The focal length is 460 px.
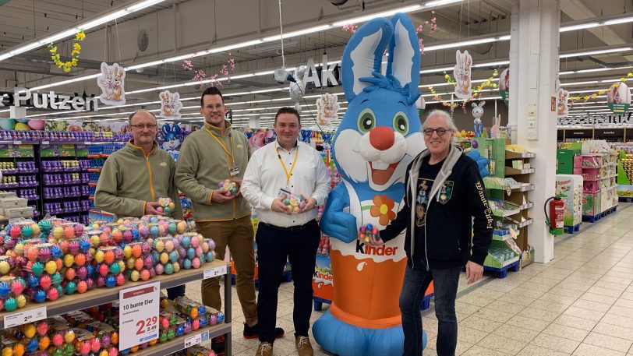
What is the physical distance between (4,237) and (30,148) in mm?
6300

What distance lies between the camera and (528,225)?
641 cm

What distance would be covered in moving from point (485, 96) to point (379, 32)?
2111 cm

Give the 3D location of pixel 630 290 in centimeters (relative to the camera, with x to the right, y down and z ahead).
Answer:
(353, 127, 519)

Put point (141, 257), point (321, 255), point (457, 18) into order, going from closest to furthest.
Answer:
point (141, 257)
point (321, 255)
point (457, 18)

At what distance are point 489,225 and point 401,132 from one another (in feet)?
3.26

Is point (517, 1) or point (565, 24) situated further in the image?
point (565, 24)

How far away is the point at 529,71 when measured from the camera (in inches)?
247

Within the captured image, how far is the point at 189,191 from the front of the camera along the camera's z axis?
319cm

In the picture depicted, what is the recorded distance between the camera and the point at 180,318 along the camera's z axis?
8.28ft

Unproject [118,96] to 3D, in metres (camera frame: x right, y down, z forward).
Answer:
(-4.08, -1.67, 9.49)

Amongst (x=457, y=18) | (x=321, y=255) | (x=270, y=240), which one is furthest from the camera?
(x=457, y=18)

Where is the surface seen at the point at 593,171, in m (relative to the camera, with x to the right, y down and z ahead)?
(6.06, -0.14, 10.09)

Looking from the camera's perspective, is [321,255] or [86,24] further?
[86,24]

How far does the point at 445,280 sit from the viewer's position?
261 centimetres

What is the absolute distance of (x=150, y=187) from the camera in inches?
121

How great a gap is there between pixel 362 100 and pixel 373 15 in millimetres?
4722

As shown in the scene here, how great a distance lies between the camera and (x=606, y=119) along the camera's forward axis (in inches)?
1136

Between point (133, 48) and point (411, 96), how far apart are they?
13783mm

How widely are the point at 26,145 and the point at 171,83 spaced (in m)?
9.54

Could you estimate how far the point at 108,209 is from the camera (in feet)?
9.64

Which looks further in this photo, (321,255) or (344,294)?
(321,255)

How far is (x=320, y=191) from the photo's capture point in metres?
3.21
